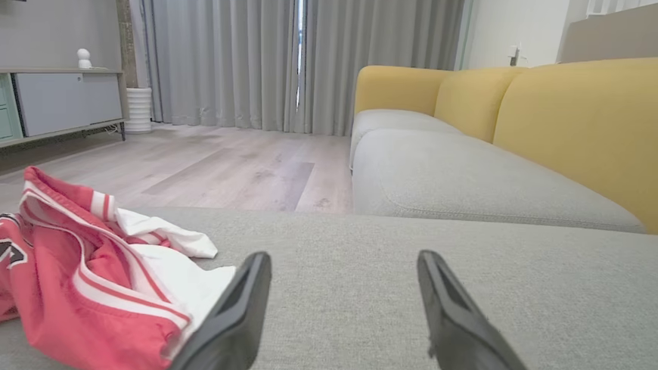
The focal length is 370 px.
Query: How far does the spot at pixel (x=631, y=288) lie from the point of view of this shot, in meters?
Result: 0.329 meters
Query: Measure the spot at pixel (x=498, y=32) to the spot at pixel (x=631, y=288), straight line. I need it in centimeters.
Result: 272.2 centimeters
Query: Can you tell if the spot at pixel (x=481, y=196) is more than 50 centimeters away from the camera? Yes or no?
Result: yes
